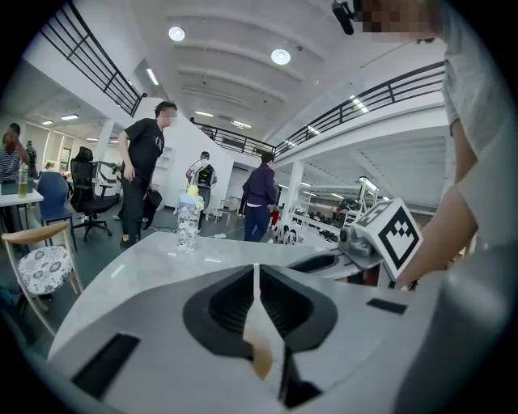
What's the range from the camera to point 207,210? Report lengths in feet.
11.3 ft
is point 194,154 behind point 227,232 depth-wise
yes
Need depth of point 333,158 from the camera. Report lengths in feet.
10.4 ft
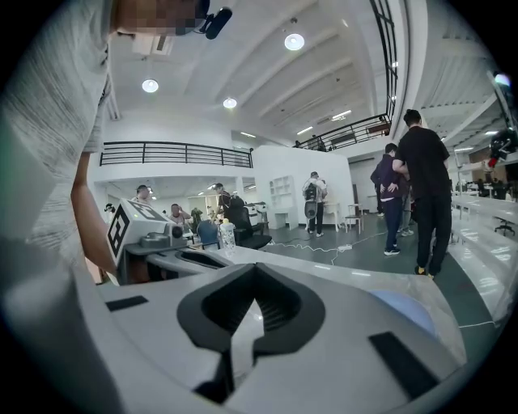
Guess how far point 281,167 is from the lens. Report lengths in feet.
15.0 ft
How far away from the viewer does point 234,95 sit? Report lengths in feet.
14.9 ft
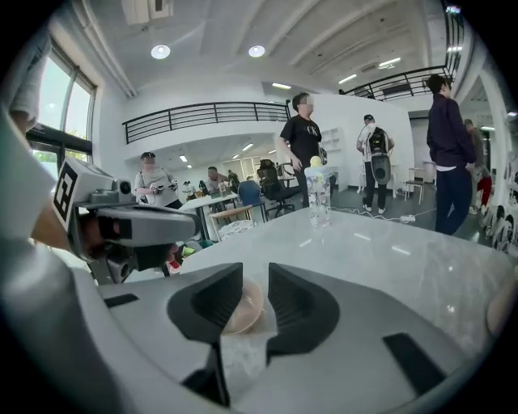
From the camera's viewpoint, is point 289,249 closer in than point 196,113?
yes
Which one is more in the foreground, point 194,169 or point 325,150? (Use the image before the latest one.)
point 194,169
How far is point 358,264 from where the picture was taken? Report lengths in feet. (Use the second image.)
4.5 ft
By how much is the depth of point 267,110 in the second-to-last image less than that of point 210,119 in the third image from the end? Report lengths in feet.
3.9 ft
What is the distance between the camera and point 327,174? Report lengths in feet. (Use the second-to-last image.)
11.1 ft
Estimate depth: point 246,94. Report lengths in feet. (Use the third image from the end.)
16.2 ft
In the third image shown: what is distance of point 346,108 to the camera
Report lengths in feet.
8.0 ft
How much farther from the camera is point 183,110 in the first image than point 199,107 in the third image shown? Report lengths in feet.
8.0 ft
